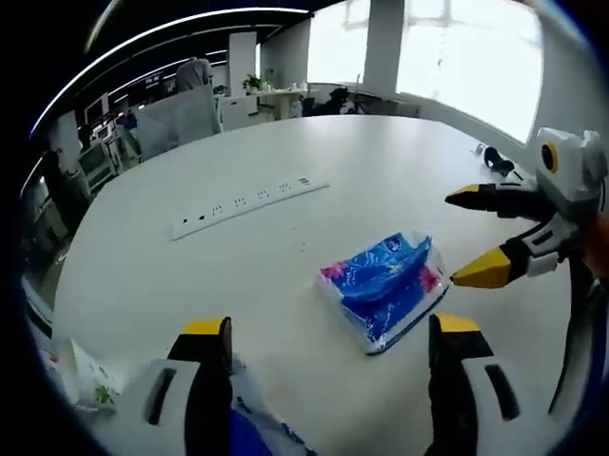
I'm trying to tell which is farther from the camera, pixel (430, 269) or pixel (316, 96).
Pixel (316, 96).
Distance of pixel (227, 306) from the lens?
About 18.8 centimeters.
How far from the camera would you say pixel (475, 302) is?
About 19.6 centimeters.
